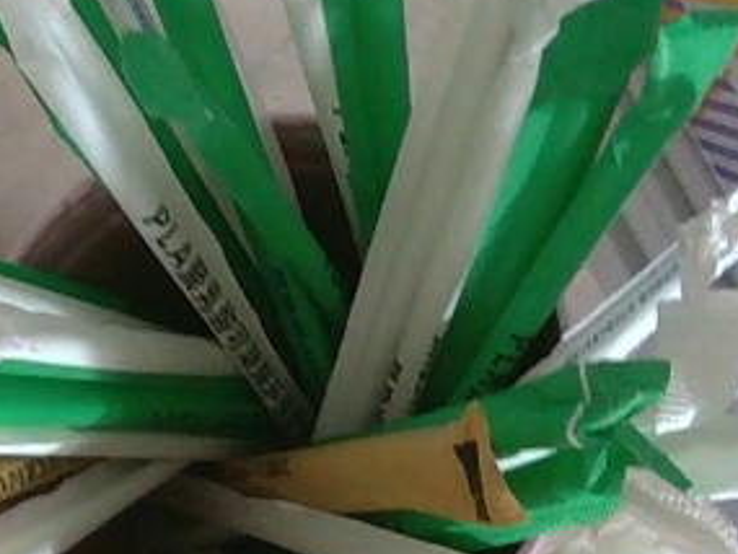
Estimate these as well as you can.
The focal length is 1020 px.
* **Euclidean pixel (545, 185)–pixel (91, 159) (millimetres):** 68
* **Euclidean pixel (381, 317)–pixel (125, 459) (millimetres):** 56
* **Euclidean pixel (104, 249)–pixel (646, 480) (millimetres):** 119
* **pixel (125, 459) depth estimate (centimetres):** 19
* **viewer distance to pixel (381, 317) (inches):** 7
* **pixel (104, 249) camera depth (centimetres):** 20
